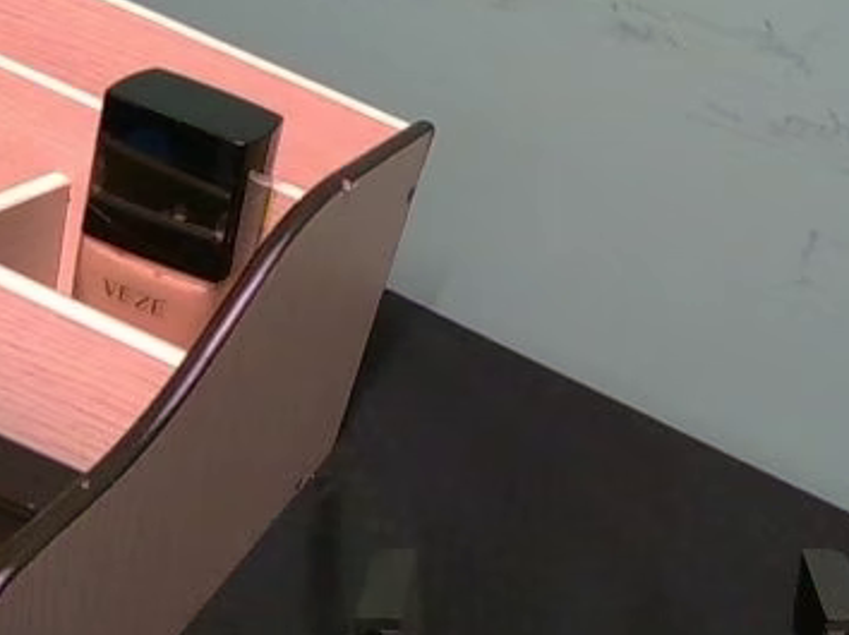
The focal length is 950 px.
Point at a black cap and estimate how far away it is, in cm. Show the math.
Location: (173, 197)
Edges: (151, 258), (208, 88)
Span in pixels = √((208 - 151)² + (258 - 88)²) = 179 px
Actual span ≈ 4.5 cm
Depth = focal length × actual span / span in pixels = 950 × 4.5 / 179 = 23.9 cm
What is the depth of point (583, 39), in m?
0.426
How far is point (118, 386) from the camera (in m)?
0.216
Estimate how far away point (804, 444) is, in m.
0.467
